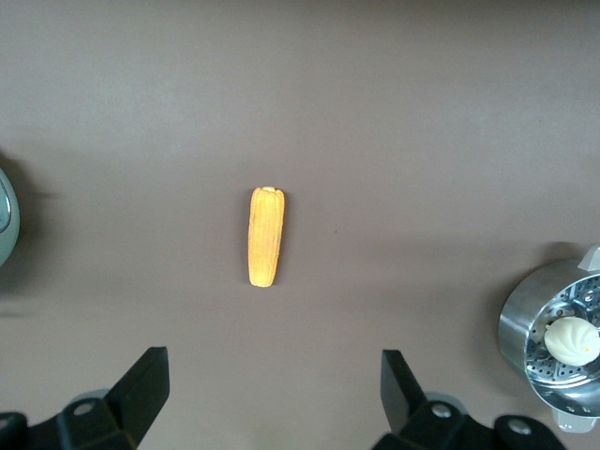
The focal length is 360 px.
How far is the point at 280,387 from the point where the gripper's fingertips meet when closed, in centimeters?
52.4

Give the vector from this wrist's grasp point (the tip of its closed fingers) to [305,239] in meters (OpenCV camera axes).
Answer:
(0.015, -0.039, 0.426)

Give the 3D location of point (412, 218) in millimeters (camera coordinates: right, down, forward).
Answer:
(177, -12, 586)

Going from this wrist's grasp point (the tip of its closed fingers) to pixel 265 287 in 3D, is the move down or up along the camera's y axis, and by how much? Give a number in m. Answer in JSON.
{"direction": "down", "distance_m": 0.041}

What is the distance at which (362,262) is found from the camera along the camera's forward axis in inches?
23.52

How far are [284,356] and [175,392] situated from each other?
20.4cm

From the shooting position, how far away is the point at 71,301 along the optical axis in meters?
0.60

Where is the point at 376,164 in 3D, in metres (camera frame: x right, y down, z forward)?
(0.116, -0.097, 0.570)

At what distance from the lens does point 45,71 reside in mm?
540

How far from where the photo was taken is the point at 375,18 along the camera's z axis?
0.53m

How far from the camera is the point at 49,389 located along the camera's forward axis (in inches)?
24.87

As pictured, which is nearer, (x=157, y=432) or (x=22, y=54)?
(x=22, y=54)

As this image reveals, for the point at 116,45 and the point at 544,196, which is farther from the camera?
the point at 544,196

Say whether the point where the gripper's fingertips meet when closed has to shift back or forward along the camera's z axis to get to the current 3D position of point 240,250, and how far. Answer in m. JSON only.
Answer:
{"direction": "forward", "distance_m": 0.428}

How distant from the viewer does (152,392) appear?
0.14 m

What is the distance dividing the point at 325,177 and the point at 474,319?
0.35 metres

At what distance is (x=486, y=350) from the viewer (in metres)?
0.63

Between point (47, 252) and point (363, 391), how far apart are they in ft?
1.92

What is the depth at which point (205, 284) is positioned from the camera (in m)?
0.60

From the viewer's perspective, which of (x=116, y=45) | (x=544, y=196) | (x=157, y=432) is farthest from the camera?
(x=157, y=432)

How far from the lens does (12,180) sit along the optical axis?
568mm

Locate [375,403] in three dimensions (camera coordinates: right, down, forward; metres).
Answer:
(0.131, 0.317, 0.645)

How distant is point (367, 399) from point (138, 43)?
27.25 inches

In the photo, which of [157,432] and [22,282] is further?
[157,432]

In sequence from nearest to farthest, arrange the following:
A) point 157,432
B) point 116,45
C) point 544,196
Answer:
1. point 116,45
2. point 544,196
3. point 157,432

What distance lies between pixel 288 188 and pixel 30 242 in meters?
0.43

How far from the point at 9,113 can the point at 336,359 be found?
2.138 feet
